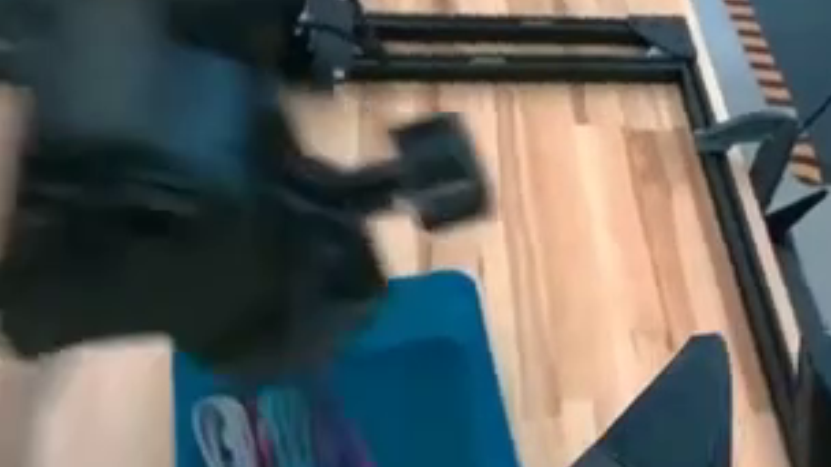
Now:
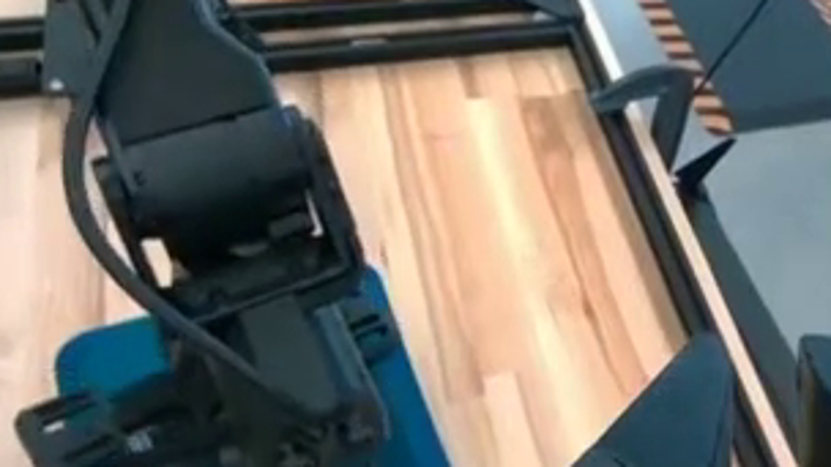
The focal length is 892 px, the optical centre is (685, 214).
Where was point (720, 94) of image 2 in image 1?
[814, 144]
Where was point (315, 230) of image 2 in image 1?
moved
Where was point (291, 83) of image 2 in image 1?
[410, 92]
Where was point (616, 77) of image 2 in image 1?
[722, 119]
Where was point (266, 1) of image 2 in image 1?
[396, 12]
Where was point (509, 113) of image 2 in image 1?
[614, 142]
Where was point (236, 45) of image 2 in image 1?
moved
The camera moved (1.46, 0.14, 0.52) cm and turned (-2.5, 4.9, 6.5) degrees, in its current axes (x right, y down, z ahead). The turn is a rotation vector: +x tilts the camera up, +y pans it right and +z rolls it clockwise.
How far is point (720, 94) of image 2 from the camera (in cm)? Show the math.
Same point in image 1: (814, 144)
Lens distortion: small
Without the rotation = (814, 144) rotated by (2.5, -4.9, -6.5) degrees = (727, 96)
Parallax in x = 727 − 720 = 7 px, too small to triangulate
Estimated depth ≈ 220.0 cm
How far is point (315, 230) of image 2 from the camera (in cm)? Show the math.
Same point in image 1: it moved, so can't triangulate
Estimated depth ≈ 37.2 cm
